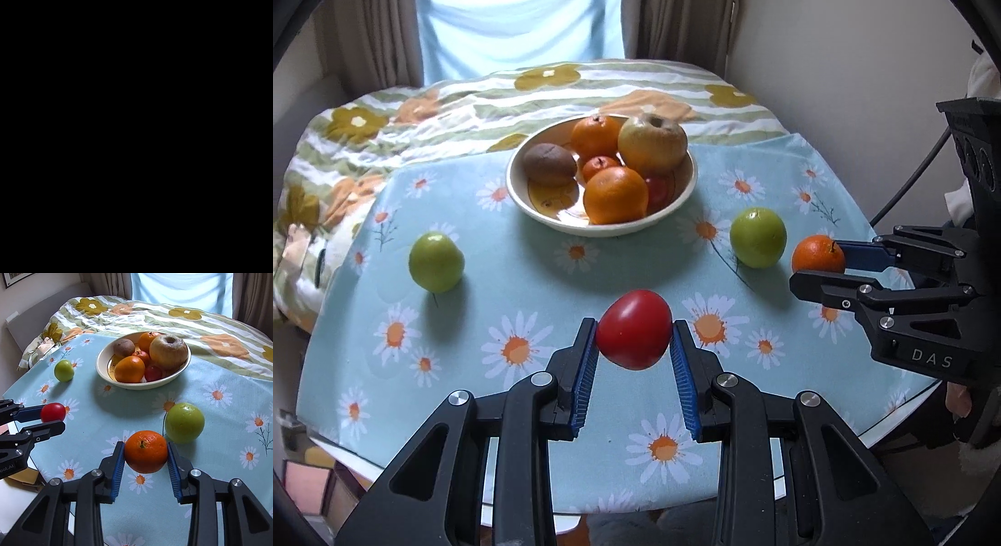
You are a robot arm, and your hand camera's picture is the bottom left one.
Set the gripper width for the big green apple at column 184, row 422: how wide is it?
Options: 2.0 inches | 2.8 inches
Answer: 2.0 inches
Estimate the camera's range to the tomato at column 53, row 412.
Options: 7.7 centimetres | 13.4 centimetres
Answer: 13.4 centimetres
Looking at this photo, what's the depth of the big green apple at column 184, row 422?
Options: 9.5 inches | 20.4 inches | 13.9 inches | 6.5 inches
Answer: 6.5 inches
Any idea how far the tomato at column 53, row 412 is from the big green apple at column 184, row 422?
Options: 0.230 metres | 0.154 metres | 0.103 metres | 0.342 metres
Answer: 0.154 metres
